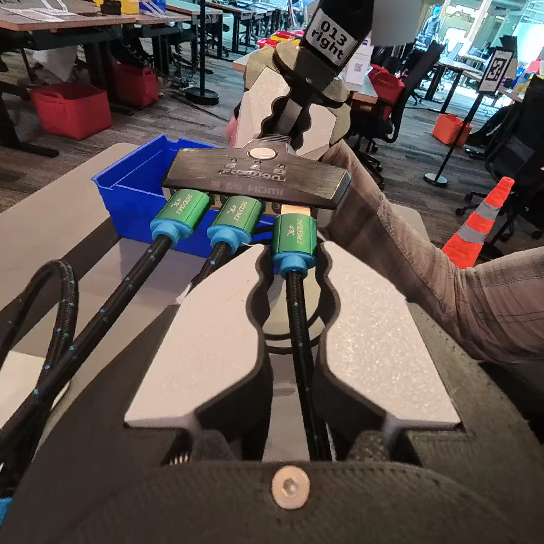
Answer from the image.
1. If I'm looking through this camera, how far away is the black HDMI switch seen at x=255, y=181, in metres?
Maybe 0.16 metres.
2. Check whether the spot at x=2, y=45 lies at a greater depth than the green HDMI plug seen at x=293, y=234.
yes
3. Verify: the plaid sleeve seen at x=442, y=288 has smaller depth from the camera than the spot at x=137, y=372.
no
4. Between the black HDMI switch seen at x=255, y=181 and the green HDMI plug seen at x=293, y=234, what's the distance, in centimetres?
4 centimetres or so.
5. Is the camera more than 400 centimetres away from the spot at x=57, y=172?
no
